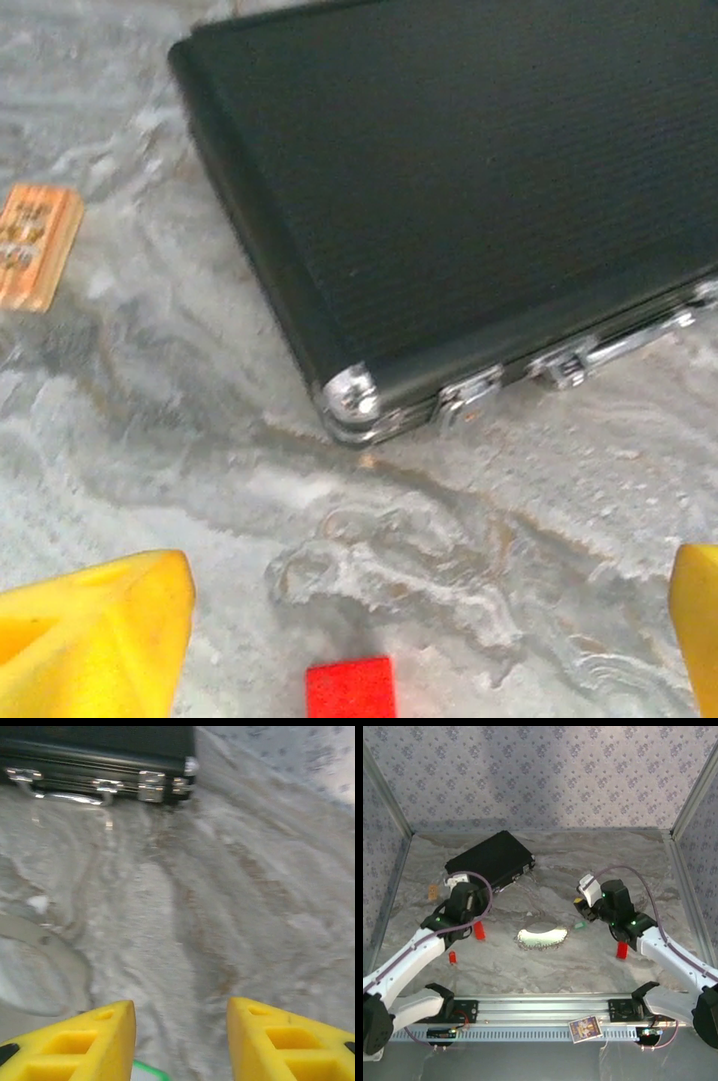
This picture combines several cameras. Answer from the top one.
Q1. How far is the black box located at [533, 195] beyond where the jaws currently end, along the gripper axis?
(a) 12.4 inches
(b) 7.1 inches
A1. b

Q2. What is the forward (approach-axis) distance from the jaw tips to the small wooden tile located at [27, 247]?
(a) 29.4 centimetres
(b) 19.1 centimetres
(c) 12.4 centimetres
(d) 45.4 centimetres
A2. b

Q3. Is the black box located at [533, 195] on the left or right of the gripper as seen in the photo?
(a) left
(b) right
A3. b

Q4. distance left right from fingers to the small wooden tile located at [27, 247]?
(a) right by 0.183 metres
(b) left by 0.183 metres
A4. b

